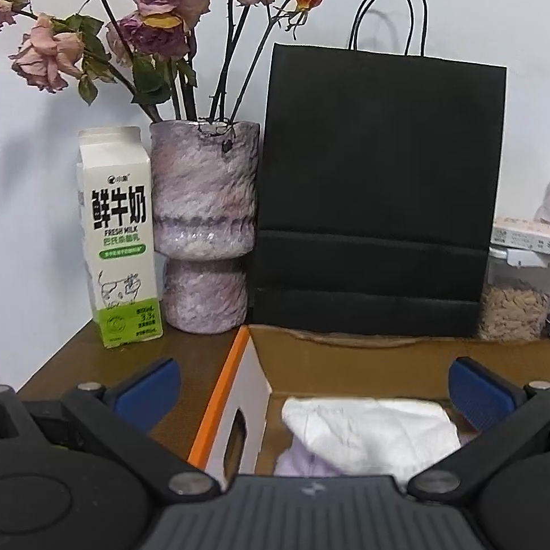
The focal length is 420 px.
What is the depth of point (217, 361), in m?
0.42
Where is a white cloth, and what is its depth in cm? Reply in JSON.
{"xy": [373, 431], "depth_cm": 22.8}
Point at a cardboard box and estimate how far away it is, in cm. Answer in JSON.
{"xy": [236, 378], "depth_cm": 28.0}
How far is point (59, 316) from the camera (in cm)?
59.2
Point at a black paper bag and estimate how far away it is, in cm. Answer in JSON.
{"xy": [379, 192], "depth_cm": 42.7}
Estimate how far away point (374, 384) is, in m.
0.36
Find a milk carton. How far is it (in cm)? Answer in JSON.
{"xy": [119, 242], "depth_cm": 39.6}
